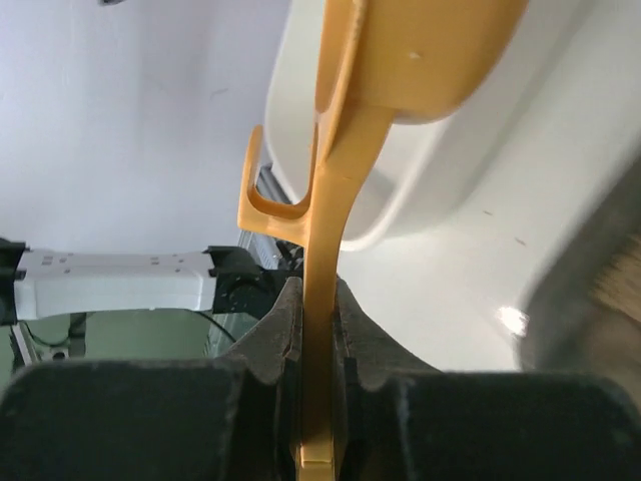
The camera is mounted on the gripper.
Would you say pixel x=217, y=105 or pixel x=522, y=147 is farther from the camera?
Answer:
Pixel x=217, y=105
Would you say pixel x=559, y=37 or pixel x=466, y=205 is farther from the camera?
Answer:
Pixel x=466, y=205
Would you say pixel x=129, y=63 or pixel x=418, y=190 is farther from the camera?
Answer:
Pixel x=129, y=63
Give me the range from the camera to pixel x=176, y=166. Answer in millimeters.
Answer:
716 millimeters
